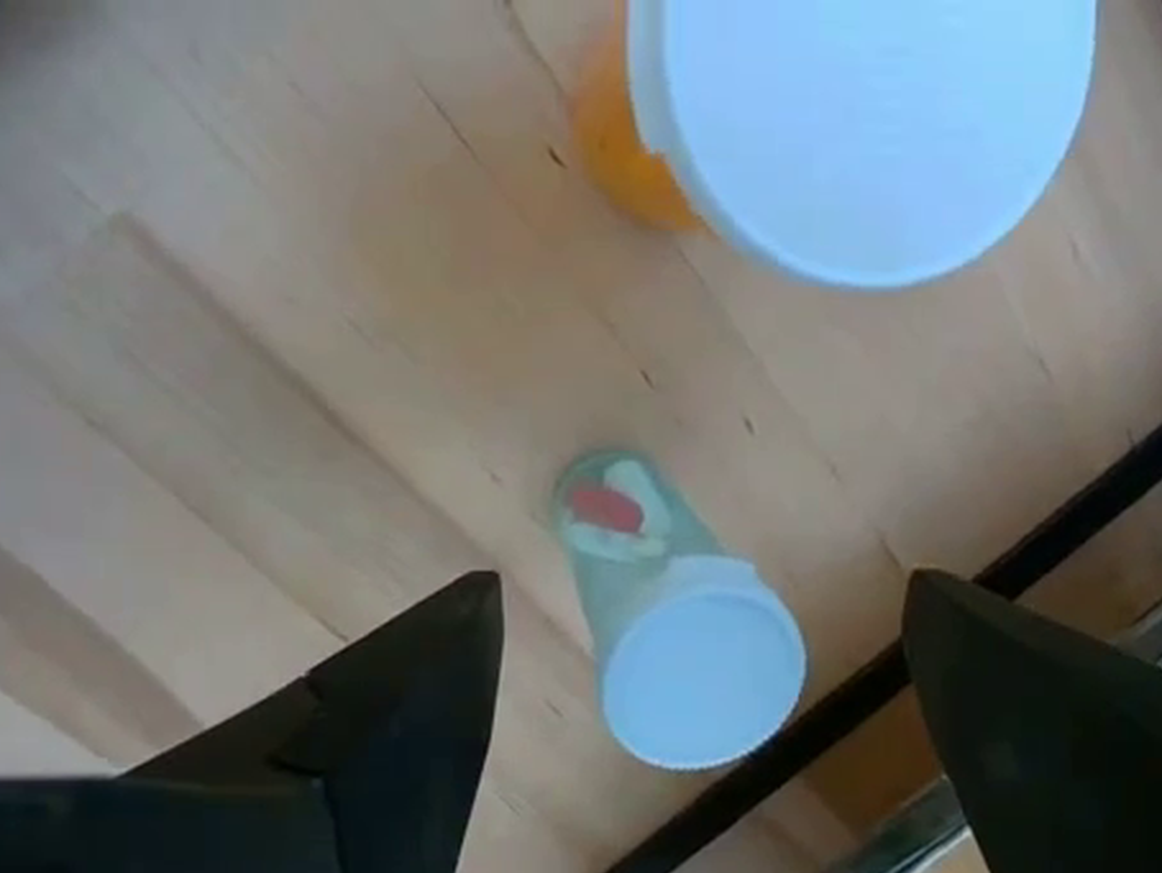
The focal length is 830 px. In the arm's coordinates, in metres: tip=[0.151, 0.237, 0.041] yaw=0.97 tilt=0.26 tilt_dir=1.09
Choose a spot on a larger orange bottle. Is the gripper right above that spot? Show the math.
Larger orange bottle: at (858, 119)
Where the gripper would land: (698, 613)
Offset right in the picture ~ 0.008 m
Offset up in the picture ~ 0.059 m
Picture right, in the arm's axes = (cos(yaw), sin(yaw)) = (cos(0.97), sin(0.97)) = (0.565, 0.825)
Picture up, in the arm's axes = (-sin(yaw), cos(yaw)) = (-0.825, 0.565)
Move = offset right * picture right + offset up * picture up = 0.008 * (0.565, 0.825) + 0.059 * (-0.825, 0.565) = (-0.044, 0.040) m
Goal = tip + move = (0.151, 0.237) + (-0.044, 0.040) = (0.107, 0.277) m
Length of the move = sqrt((-0.044)**2 + 0.040**2) = 0.059 m
Lined up (within 0.02 m)? 0.059 >= 0.02, so no
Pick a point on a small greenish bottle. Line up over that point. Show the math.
Small greenish bottle: at (679, 672)
Where the gripper would land: (698, 613)
Offset right in the picture ~ -0.006 m
Offset up in the picture ~ -0.003 m
Picture right, in the arm's axes = (cos(yaw), sin(yaw)) = (cos(0.97), sin(0.97)) = (0.565, 0.825)
Picture up, in the arm's axes = (-sin(yaw), cos(yaw)) = (-0.825, 0.565)
Move = offset right * picture right + offset up * picture up = -0.006 * (0.565, 0.825) + (-0.003) * (-0.825, 0.565) = (-0.001, -0.007) m
Goal = tip + move = (0.151, 0.237) + (-0.001, -0.007) = (0.150, 0.230) m
Length of the move = sqrt((-0.001)**2 + (-0.007)**2) = 0.007 m
Already lined up (within 0.02 m)? 0.007 < 0.02, so yes
